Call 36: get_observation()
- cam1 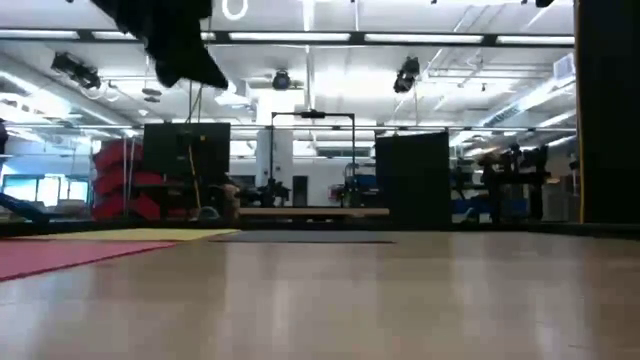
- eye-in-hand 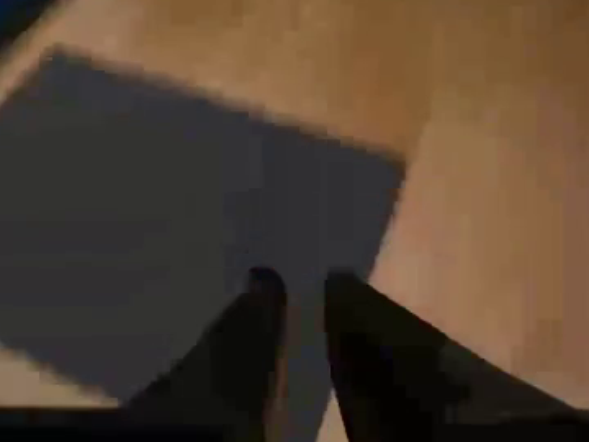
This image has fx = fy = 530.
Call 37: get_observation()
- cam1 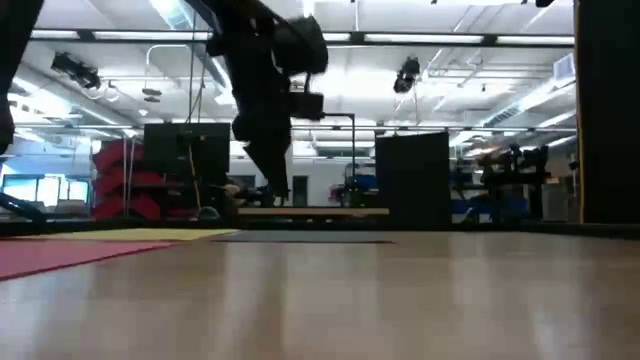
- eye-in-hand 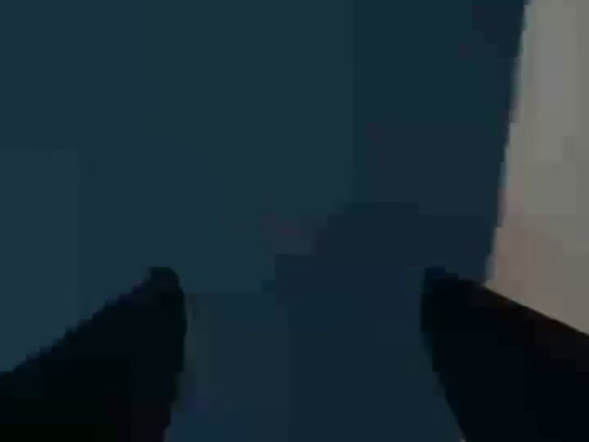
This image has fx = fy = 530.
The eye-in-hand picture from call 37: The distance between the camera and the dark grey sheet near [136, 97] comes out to 16.7 cm.
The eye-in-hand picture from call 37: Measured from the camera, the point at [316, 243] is 16.9 cm away.
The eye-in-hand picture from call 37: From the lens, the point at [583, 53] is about 16.0 cm away.
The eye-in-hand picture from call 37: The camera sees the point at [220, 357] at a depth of 17.4 cm.
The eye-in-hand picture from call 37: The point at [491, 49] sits 16.1 cm from the camera.
